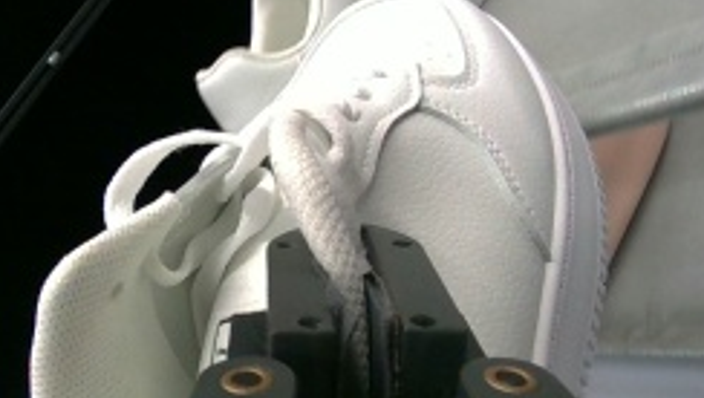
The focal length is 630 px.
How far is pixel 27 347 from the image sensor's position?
1.108m

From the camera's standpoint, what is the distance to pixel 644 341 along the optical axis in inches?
14.94

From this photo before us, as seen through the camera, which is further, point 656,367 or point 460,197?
point 656,367

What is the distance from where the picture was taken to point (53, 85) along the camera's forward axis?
1.190m

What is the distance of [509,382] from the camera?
7.3 centimetres

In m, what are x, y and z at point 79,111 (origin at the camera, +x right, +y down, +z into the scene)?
(-0.546, -0.177, 1.217)

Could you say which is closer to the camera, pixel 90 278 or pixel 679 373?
pixel 90 278

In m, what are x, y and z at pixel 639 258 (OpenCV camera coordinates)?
(0.183, 0.039, 0.422)

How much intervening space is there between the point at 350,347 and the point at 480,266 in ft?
0.192

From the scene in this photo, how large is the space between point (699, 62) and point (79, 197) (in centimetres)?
117.7

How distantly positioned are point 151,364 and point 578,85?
202 mm

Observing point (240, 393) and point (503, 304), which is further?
point (503, 304)

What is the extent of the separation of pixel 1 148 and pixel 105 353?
1.172m

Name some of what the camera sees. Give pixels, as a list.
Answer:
- white sneaker (440, 171)

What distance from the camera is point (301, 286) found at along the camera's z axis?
0.090 m

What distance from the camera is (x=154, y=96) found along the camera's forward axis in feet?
4.313

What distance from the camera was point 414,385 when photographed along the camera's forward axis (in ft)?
0.256

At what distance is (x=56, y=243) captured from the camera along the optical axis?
1.164 metres
